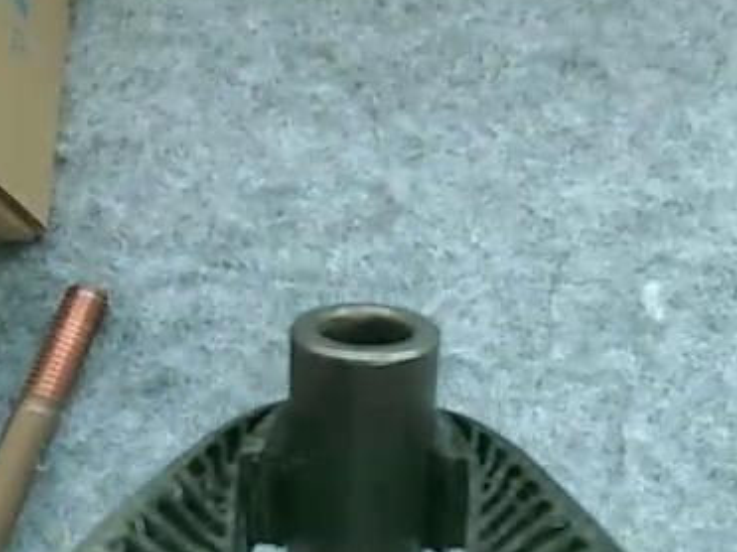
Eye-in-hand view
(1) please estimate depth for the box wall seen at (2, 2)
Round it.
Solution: 20 cm
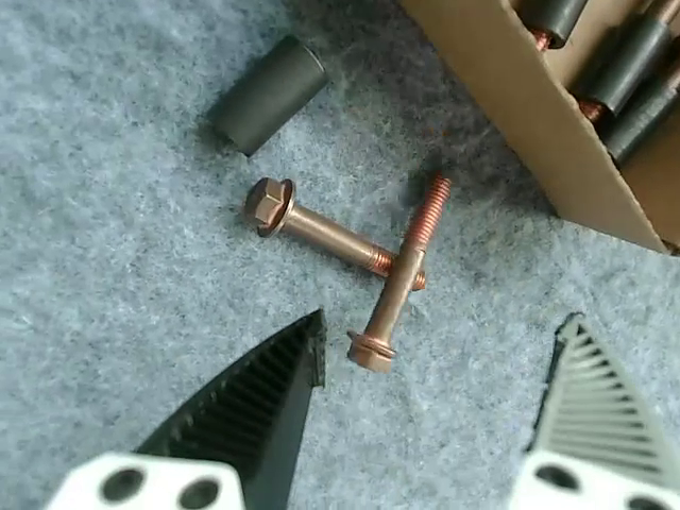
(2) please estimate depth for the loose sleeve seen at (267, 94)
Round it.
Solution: 14 cm
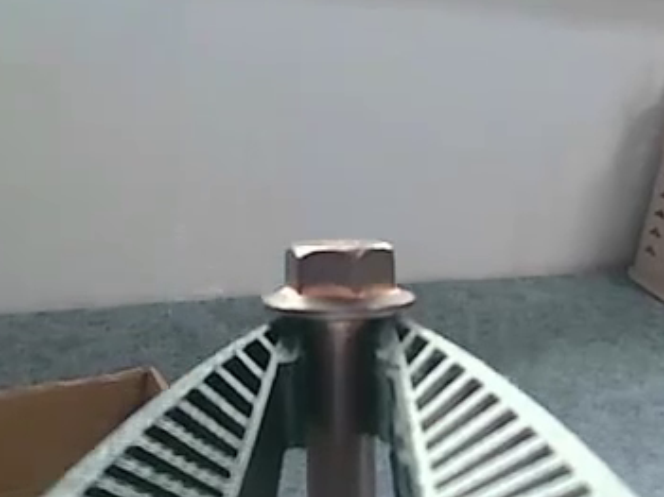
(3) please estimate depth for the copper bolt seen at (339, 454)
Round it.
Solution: 11 cm
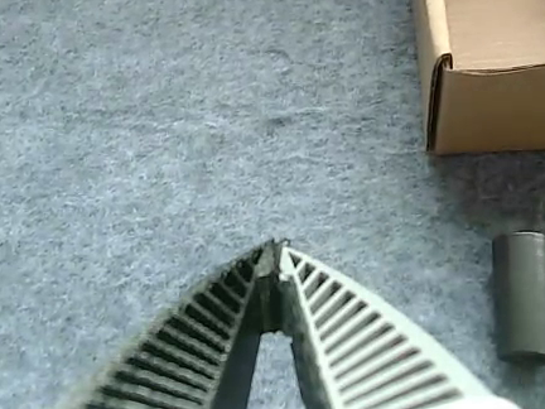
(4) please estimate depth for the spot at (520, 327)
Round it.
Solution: 15 cm
